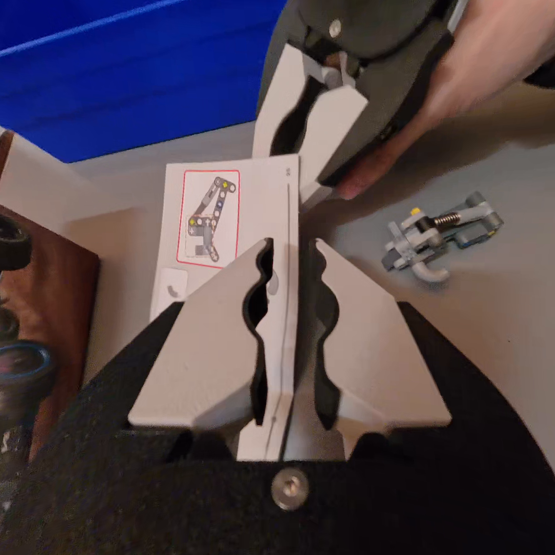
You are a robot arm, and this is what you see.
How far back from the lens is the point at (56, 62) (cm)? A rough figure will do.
22cm
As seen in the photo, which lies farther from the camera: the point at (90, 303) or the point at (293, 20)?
The point at (90, 303)
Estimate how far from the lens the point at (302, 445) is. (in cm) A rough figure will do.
18cm
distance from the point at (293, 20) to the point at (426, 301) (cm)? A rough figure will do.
17cm
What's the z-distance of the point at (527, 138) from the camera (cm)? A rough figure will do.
20cm
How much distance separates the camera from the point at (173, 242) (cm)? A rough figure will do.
21cm
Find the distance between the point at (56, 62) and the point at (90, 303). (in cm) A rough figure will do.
17cm
